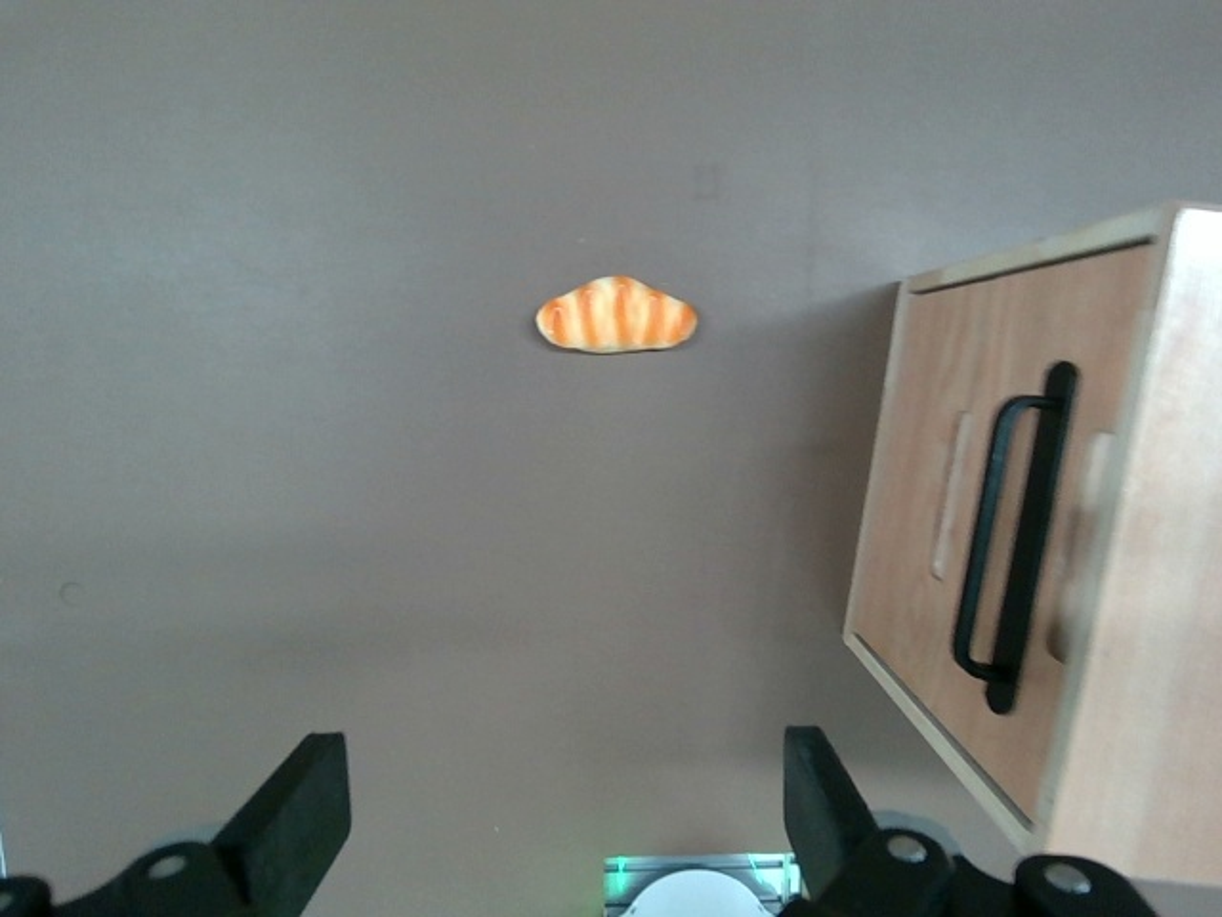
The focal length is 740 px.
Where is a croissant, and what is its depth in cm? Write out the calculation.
Location: (613, 314)
Endpoints: (537, 315), (695, 315)
Apparent size = 695 - 537 = 158 px
Actual size ≈ 13.5 cm
Depth = focal length * actual size / apparent size = 740 * 13.5 / 158 = 63.2 cm
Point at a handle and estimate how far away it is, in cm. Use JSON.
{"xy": [1054, 405], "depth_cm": 40.7}
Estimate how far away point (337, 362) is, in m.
0.658
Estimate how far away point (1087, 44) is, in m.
0.630
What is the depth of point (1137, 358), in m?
0.349
